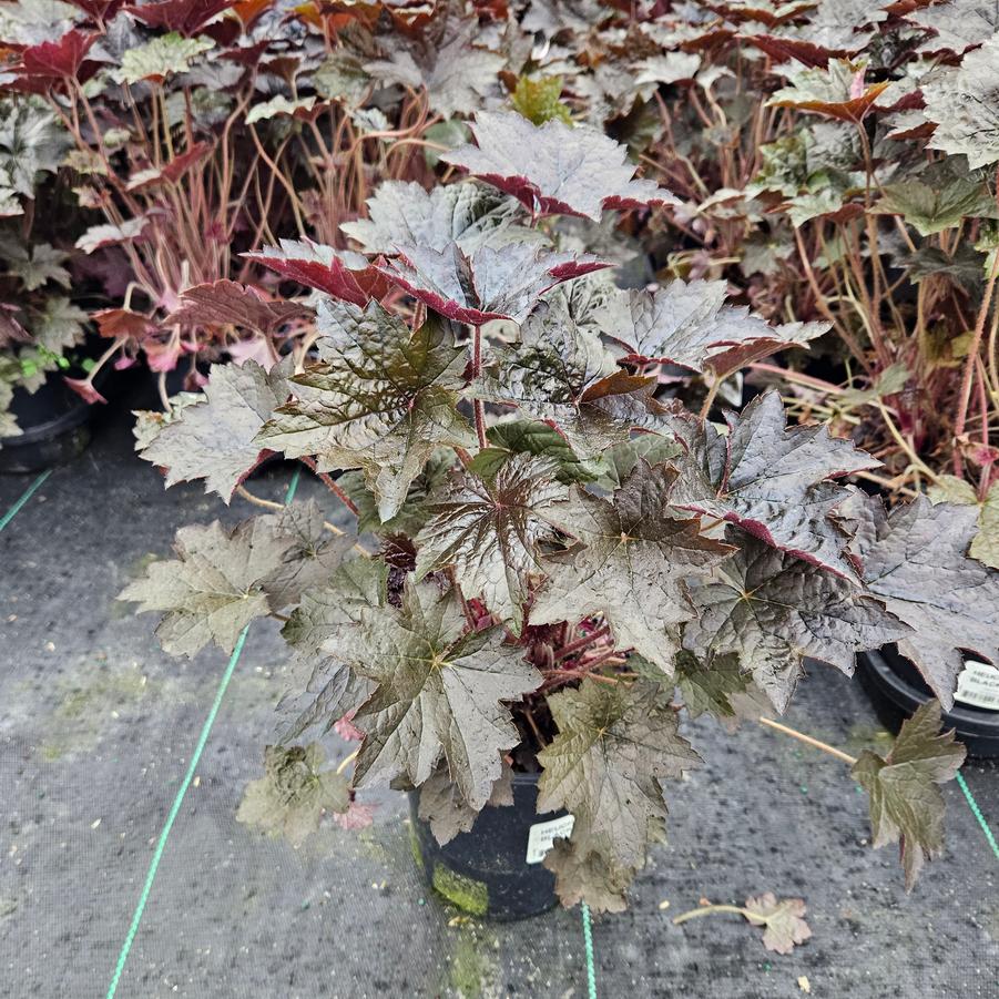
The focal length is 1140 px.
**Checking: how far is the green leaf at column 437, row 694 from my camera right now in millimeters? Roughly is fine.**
About 587 mm

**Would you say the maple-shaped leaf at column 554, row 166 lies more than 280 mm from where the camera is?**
Yes

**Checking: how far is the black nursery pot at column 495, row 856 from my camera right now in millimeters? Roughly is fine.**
About 776 mm

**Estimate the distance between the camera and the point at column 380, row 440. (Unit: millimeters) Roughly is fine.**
About 541 mm

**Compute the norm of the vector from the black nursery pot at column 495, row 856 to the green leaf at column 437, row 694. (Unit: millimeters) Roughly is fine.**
About 239 mm

